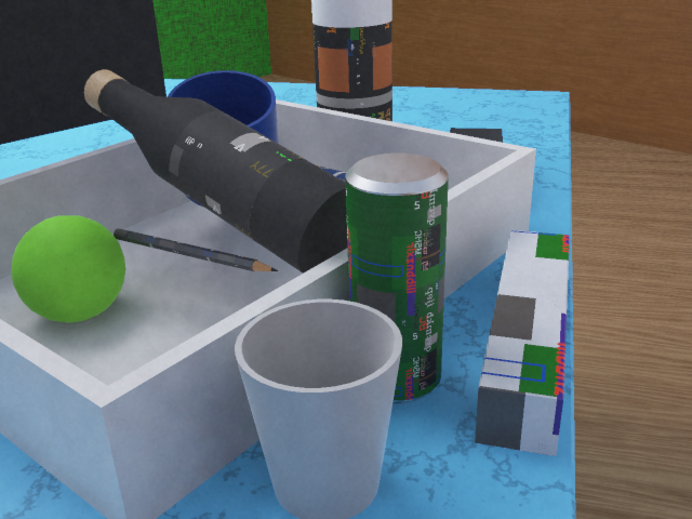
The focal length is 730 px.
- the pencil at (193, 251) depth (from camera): 469 millimeters
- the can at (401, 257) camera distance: 368 millimeters
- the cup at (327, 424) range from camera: 301 millimeters
